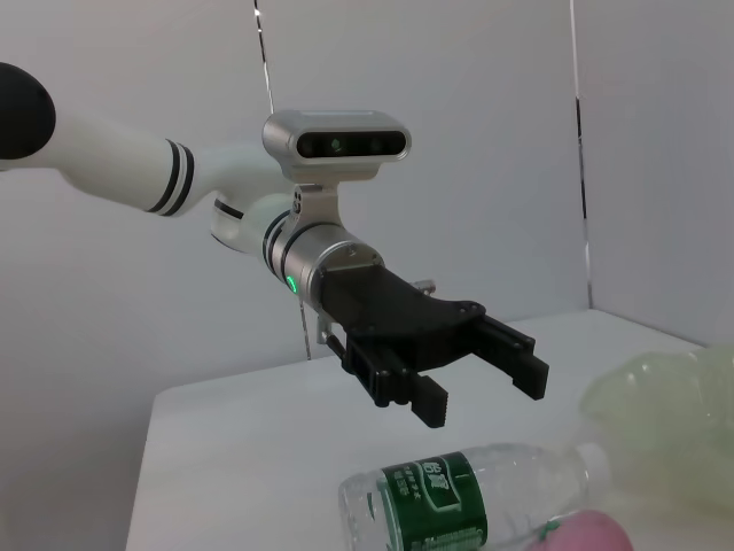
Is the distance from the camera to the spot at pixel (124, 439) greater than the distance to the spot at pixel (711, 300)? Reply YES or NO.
YES.

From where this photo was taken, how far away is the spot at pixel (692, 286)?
Approximately 75.6 centimetres.

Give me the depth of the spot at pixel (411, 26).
Approximately 83.9 centimetres.

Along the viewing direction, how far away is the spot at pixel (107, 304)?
Approximately 83.2 centimetres.

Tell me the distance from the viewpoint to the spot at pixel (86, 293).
Approximately 82.5 centimetres.

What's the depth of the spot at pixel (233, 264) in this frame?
Approximately 85.4 centimetres.

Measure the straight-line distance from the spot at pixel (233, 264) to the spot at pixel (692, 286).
Approximately 52.6 centimetres.

